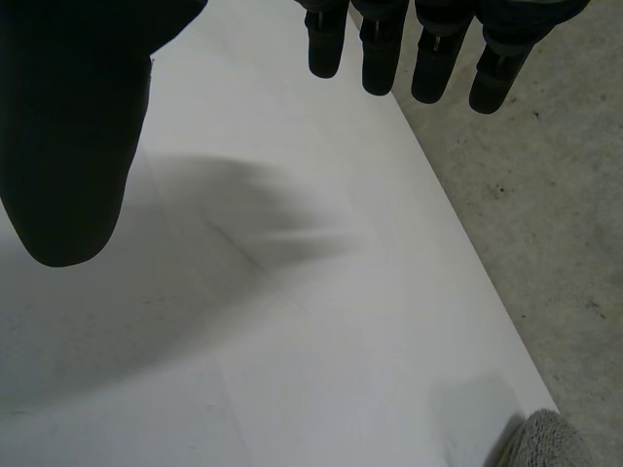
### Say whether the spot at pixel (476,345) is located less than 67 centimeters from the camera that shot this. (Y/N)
Y.

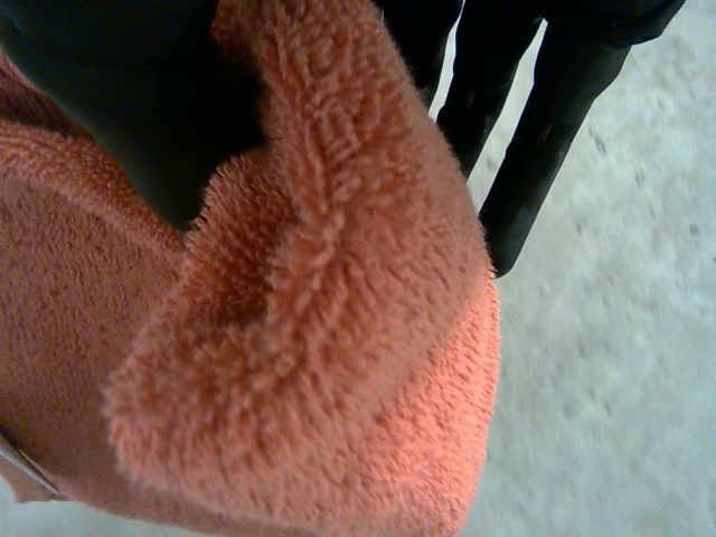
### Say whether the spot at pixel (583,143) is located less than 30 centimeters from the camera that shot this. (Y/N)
N.

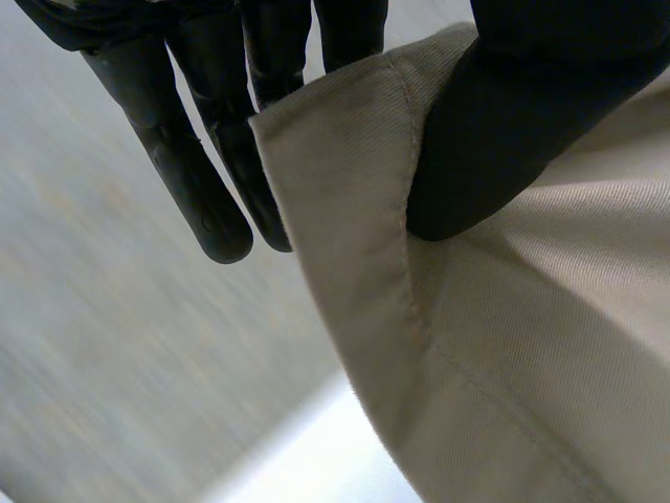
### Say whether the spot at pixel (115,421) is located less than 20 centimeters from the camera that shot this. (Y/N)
N.

